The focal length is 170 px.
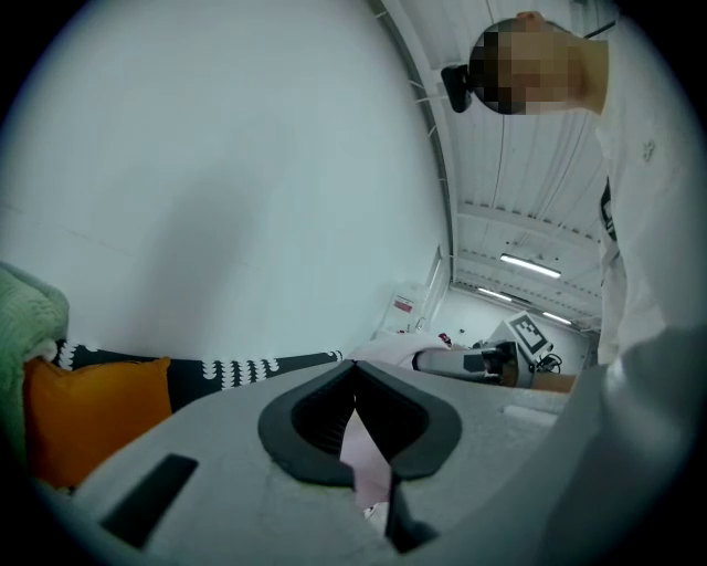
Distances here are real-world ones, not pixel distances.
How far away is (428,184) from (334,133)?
1412 millimetres

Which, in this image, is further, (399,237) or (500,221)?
(500,221)

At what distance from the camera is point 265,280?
56.7 cm

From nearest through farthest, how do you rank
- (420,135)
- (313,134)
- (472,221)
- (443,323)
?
1. (313,134)
2. (420,135)
3. (472,221)
4. (443,323)

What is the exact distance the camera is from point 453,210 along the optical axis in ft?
7.461

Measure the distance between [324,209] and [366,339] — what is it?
1099 mm

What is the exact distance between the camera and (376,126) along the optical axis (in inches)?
29.49

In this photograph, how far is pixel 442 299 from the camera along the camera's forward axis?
18.853 feet

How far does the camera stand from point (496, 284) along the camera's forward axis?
471.3 centimetres

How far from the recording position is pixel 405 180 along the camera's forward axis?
1.177 m

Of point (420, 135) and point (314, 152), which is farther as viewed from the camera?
point (420, 135)

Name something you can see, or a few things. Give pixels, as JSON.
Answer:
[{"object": "pink cloth", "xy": [365, 459]}]

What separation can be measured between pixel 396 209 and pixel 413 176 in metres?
0.437

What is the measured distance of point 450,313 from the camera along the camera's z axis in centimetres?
578.1

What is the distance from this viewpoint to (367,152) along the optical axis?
0.766 meters

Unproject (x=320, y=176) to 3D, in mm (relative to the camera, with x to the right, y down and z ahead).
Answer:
(-138, -433, 613)

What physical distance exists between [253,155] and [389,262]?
3.680 feet

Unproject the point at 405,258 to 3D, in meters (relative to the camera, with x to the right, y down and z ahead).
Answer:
(0.501, -0.225, 1.570)
